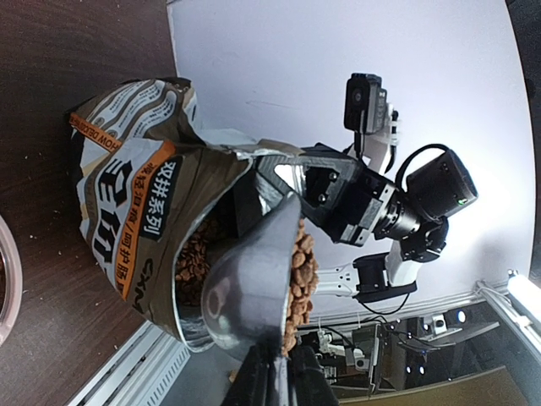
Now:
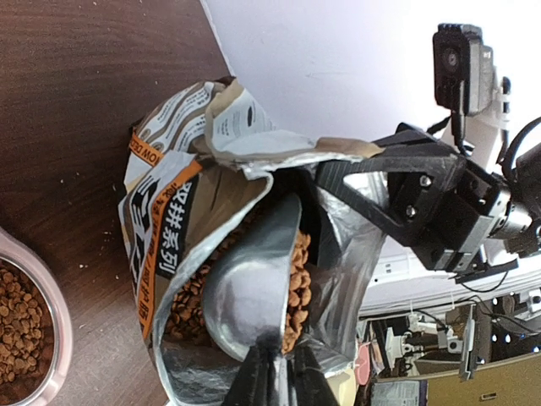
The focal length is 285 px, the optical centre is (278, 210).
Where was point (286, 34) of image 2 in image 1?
[236, 62]
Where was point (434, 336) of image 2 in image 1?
[343, 357]
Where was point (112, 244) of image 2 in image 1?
[59, 222]
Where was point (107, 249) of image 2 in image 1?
[55, 225]
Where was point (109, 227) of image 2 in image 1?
[58, 206]
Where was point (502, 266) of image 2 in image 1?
[402, 287]
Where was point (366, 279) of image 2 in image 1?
hidden
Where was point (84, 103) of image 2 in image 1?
[54, 91]
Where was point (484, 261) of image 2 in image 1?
[385, 281]
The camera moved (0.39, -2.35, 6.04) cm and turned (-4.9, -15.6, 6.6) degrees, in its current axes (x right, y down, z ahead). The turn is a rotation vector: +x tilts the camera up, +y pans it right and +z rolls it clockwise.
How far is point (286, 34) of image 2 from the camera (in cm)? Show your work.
Same point in image 1: (236, 62)
Lens distortion: too large to triangulate
Depth ~ 57.8 cm
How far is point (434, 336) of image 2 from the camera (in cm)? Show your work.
Same point in image 1: (343, 357)
Lens distortion: too large to triangulate
Depth ~ 107.6 cm
